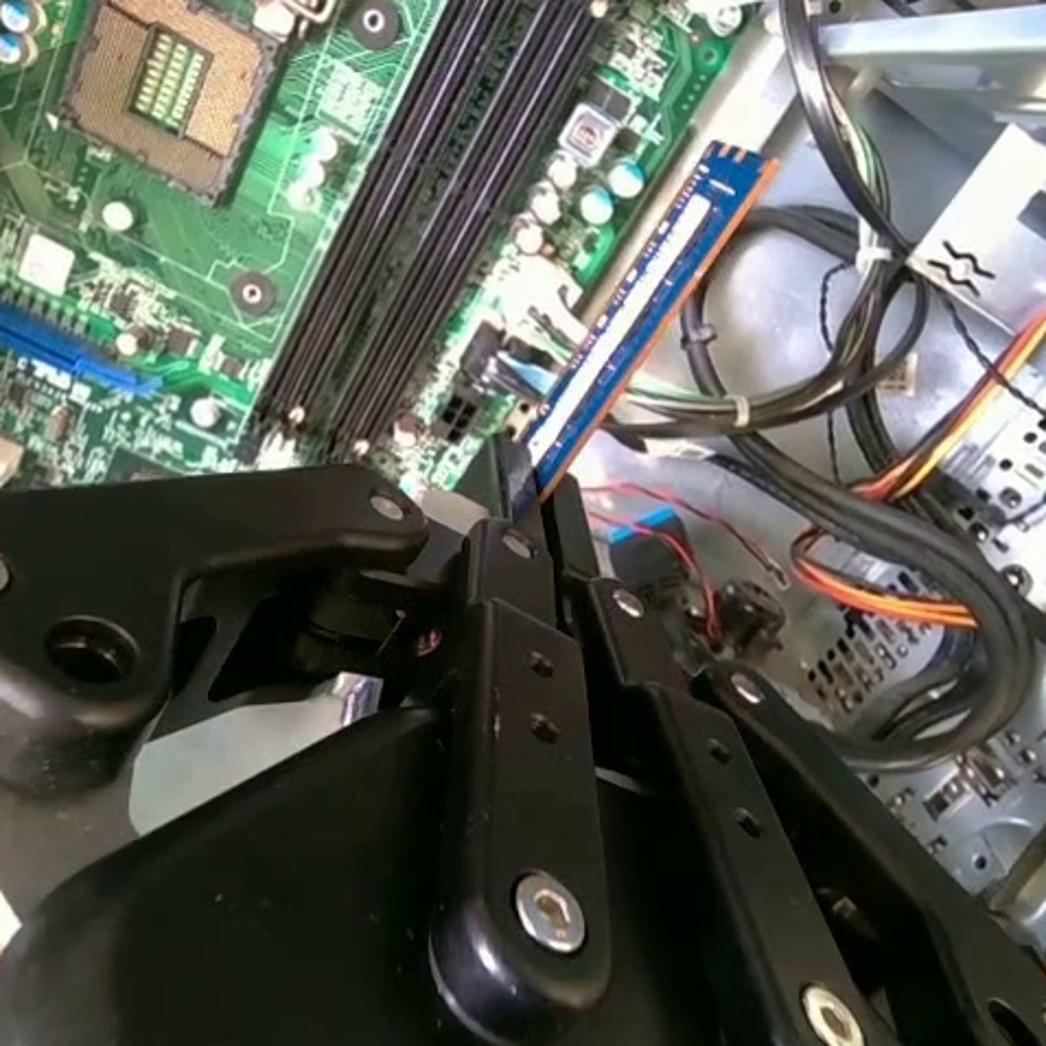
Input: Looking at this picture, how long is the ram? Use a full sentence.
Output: From one end to the other, the ram is roughly 6.3 cm.
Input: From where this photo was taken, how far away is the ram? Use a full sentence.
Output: Seen from the camera, the ram lies at a depth of 14.6 cm.
